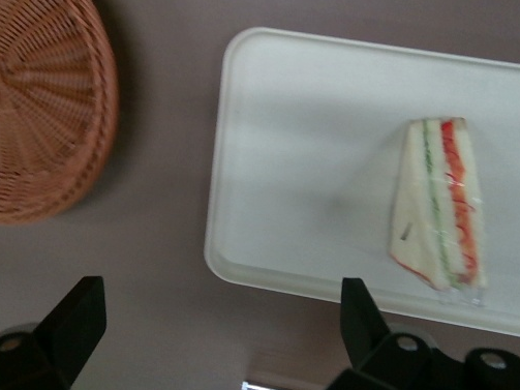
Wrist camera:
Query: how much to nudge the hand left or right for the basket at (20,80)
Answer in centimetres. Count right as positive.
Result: -21.9
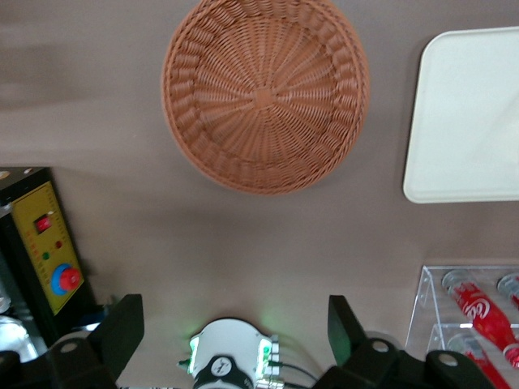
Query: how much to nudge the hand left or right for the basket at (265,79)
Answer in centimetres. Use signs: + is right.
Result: 2.0
